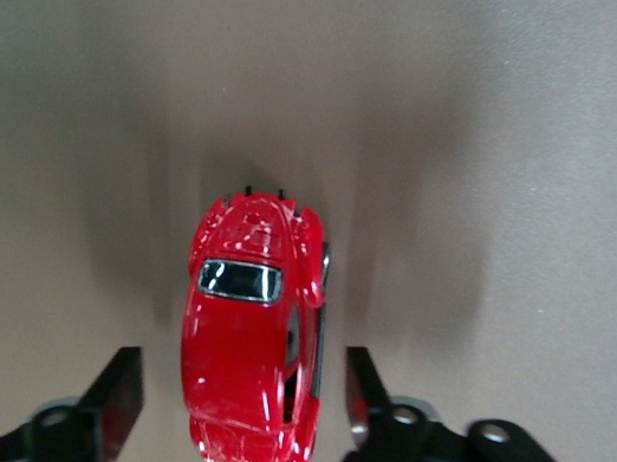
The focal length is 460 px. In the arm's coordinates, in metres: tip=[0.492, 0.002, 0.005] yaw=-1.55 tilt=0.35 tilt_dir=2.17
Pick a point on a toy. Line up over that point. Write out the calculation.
Toy: at (246, 352)
Where the gripper would land: (243, 364)
Offset right in the picture ≈ 0.013 m
Offset up in the picture ≈ 0.026 m
Picture right, in the arm's axes = (cos(yaw), sin(yaw)) = (cos(-1.55), sin(-1.55)) = (0.021, -1.000)
Picture up, in the arm's axes = (-sin(yaw), cos(yaw)) = (1.000, 0.021)
Move = offset right × picture right + offset up × picture up = 0.013 × (0.021, -1.000) + 0.026 × (1.000, 0.021) = (0.026, -0.012) m
Target = tip + move = (0.492, 0.002) + (0.026, -0.012) = (0.518, -0.010) m
Length of the move = √(0.026² + (-0.012)²) = 0.029 m
Already lined up (within 0.02 m)? 0.029 ≥ 0.02, so no
